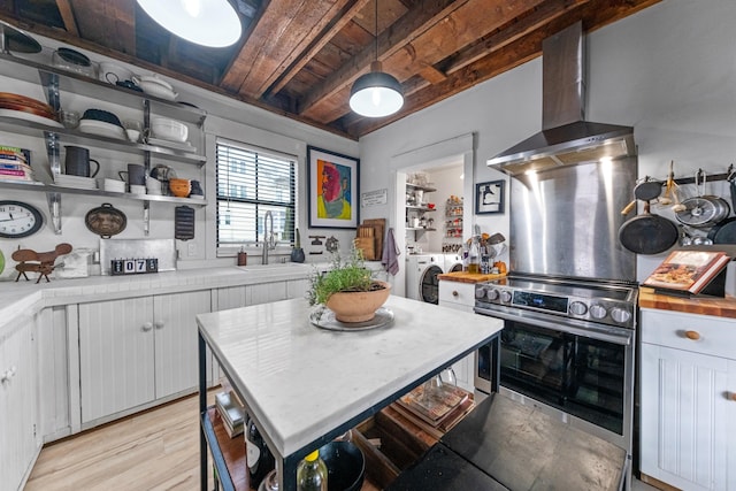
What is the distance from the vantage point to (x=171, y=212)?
2.48m

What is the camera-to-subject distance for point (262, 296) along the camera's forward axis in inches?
96.0

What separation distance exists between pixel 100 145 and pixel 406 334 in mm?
2696

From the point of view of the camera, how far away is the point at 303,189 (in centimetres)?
342

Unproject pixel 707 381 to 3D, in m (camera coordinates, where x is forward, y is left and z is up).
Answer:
(1.22, -1.52, -0.61)

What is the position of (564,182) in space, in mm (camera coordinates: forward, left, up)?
(2176, -1554, 501)

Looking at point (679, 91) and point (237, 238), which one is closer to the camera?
point (679, 91)

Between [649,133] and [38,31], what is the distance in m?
4.28

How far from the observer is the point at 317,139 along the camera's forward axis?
11.7 feet

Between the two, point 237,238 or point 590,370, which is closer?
point 590,370

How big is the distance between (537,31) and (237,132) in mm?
2819

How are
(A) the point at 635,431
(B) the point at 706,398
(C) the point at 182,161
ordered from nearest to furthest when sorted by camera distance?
(B) the point at 706,398, (A) the point at 635,431, (C) the point at 182,161

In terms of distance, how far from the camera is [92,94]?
2.11m

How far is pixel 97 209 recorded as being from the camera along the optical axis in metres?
2.13

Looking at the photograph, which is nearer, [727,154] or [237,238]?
[727,154]

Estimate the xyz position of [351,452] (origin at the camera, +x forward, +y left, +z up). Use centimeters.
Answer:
(90, 5, -68)

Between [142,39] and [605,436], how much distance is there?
14.4 feet

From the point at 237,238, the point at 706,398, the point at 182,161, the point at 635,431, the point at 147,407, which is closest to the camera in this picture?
the point at 706,398

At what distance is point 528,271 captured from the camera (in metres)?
2.34

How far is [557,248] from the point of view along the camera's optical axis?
221cm

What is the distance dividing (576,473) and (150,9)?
77.7 inches

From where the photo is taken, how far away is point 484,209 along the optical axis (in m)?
2.62

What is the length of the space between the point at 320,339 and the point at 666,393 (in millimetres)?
1703
